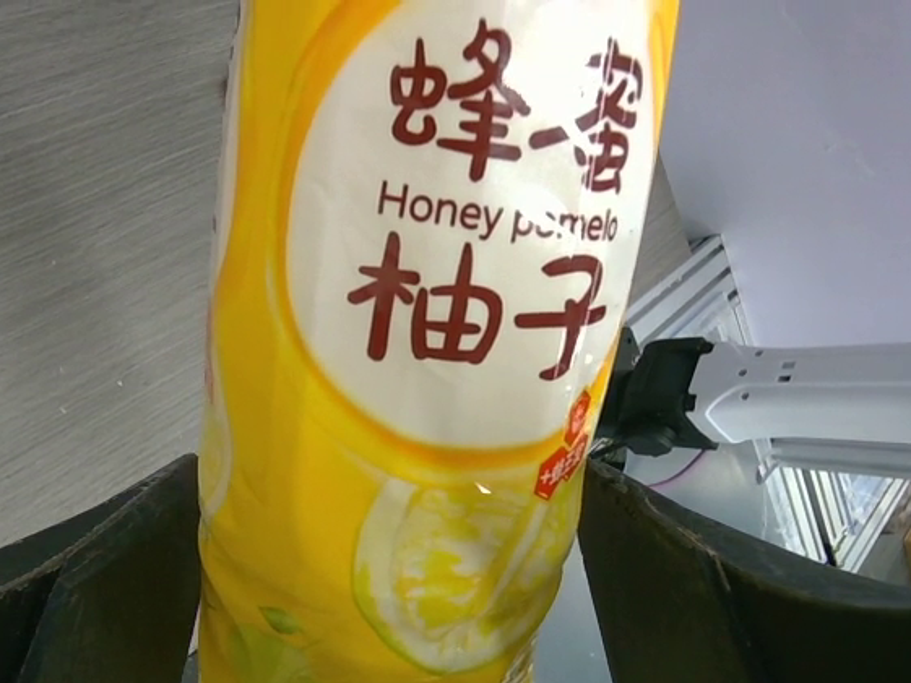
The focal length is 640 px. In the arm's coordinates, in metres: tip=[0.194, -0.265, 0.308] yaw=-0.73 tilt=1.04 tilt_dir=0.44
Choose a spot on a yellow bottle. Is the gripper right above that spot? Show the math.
Yellow bottle: pixel (439, 161)
Spot straight below the gripper: (137, 439)
Offset right in the image ≈ -0.034 m (as if seen from straight overhead; perspective puts the point's pixel right of the landing spot)
Offset up in the image ≈ 0.044 m
Image right, in the arm's axes = (cos(yaw), sin(yaw)) = (cos(-0.73), sin(-0.73)) = (0.745, -0.667)
Image up, in the arm's axes = (-sin(yaw), cos(yaw)) = (0.667, 0.745)
Move = offset right * image right + offset up * image up = -0.034 * (0.745, -0.667) + 0.044 * (0.667, 0.745) = (0.004, 0.055) m
Goal = tip + move = (0.194, -0.265) + (0.004, 0.055) = (0.198, -0.210) m
Distance to move = sqrt(0.004^2 + 0.055^2) = 0.055 m
Lined up (within 0.02 m)? 0.055 >= 0.02, so no
